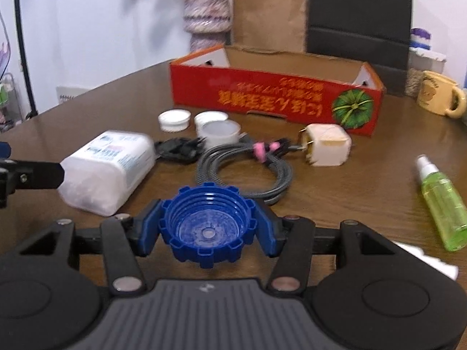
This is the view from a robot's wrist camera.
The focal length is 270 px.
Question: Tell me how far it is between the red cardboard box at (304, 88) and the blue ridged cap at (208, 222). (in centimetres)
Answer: My estimate is 27.6 cm.

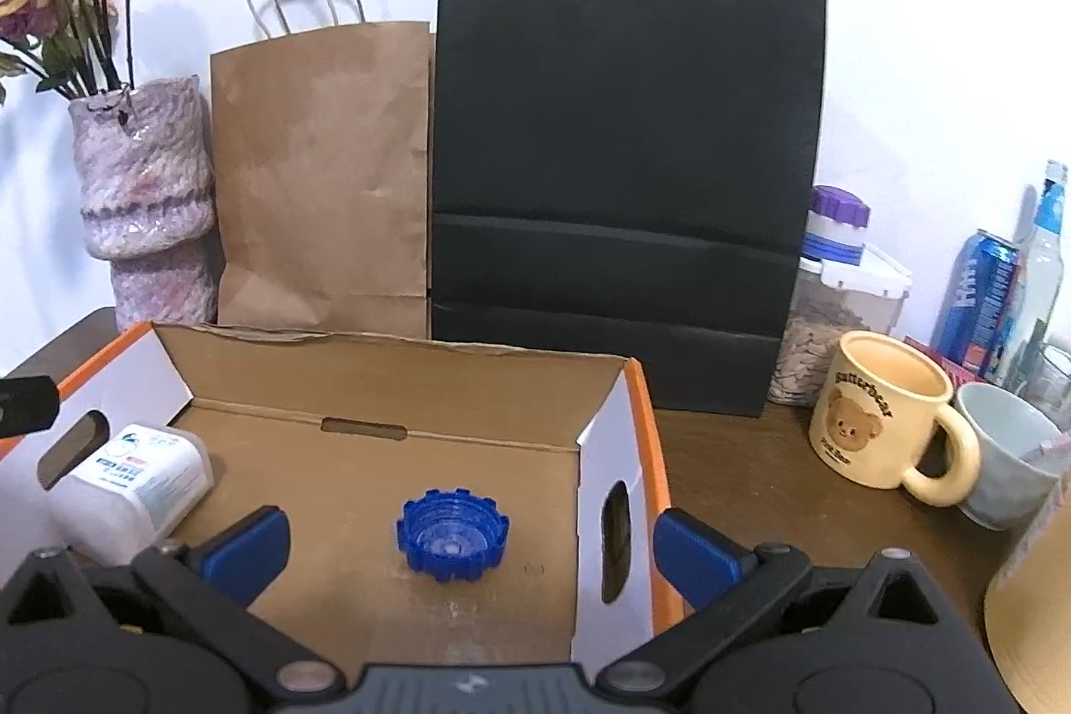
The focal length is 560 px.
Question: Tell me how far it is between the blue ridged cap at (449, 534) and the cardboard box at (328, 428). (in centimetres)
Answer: My estimate is 13.9 cm.

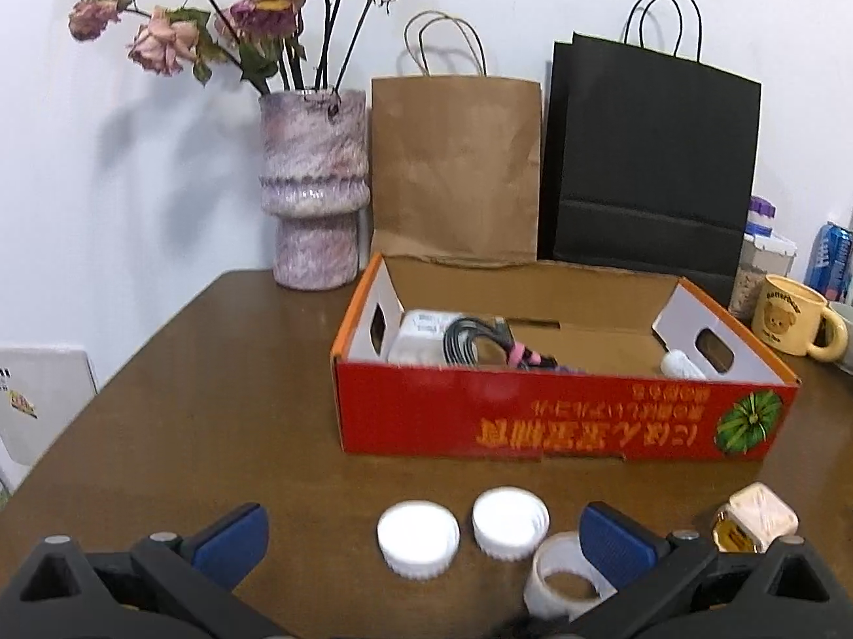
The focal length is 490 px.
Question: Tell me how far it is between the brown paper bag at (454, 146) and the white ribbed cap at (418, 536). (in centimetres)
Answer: My estimate is 46.6 cm.

